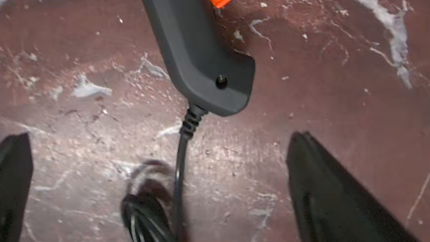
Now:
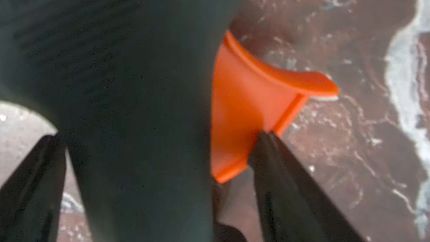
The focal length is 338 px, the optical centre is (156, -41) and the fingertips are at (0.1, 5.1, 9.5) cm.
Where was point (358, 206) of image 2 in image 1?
[348, 62]
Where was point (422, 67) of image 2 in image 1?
out of view
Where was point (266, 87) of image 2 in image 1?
out of view
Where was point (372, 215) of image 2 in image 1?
[362, 69]
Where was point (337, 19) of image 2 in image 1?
out of view
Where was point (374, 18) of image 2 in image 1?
out of view
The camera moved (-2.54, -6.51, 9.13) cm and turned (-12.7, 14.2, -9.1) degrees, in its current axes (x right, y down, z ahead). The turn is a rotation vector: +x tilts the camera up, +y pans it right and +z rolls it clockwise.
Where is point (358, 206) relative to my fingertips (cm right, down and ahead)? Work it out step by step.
Same point in image 1: (348, 62)
Lens distortion: small
With the camera's turn undone = (348, 62) rotated by (12.7, -14.2, 9.1) degrees = (233, -3)
Parallax in y = -3 - 206 = -209 px
Pixels from centre = -3 - (-41) = 38 px
Depth = (focal length * move down - pixels from centre * move ahead) / parallax = (338 * (-6.51) - 38 * 9.13) / (-209) = (-2200.38 - 346.94) / (-209) = -2547.32 / (-209) = 12.2 cm
Right of the camera ~ 7.3 cm
Down from the camera ~ 8.3 cm
Offset = (right, down, depth) - fingertips = (7.3, 8.3, 12.2) - (0.1, 5.1, 9.5) = (7.2, 3.2, 2.7) cm
Would the fingertips close on that exact spot? no
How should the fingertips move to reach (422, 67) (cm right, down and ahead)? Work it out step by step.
Same point in image 1: out of view, so can't triangulate
Estimated depth ~ 11.4 cm
Right of the camera ~ 9.0 cm
Down from the camera ~ 3.4 cm
Offset = (right, down, depth) - fingertips = (9.0, 3.4, 11.4) - (0.1, 5.1, 9.5) = (8.9, -1.7, 1.9) cm
Would the fingertips close on that exact spot? no
